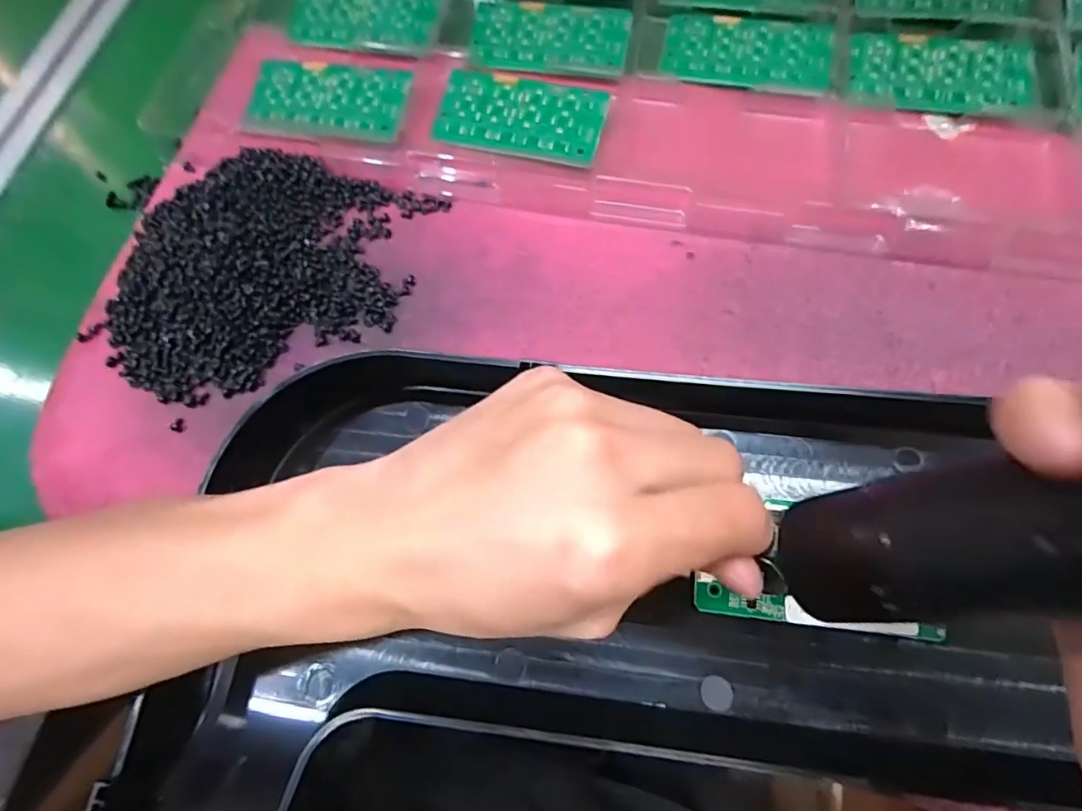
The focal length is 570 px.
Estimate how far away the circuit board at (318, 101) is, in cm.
32.8
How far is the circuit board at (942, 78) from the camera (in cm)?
32.1
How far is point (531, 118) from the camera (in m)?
0.317
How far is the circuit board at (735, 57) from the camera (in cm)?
33.6
